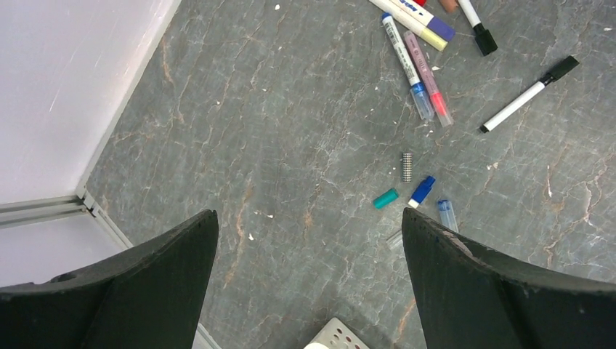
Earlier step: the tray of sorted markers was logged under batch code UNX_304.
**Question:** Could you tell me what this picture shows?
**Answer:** Two black gripper fingers reach over a grey, marble-patterned surface scattered with markers, pens, caps and a small coiled spring.

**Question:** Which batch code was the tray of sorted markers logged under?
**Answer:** Batch code UNX_304.

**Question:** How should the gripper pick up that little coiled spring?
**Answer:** Pinch it lightly across its sides so it doesn't get crushed or spring away.

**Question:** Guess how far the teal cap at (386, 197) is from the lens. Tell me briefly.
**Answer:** From the viewpoint of this photo, the teal cap at (386, 197) is 38 cm away.

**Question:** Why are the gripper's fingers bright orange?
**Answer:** They aren't; they're black.

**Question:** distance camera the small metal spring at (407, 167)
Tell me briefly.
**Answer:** The small metal spring at (407, 167) lies at roughly 37 cm from the camera.

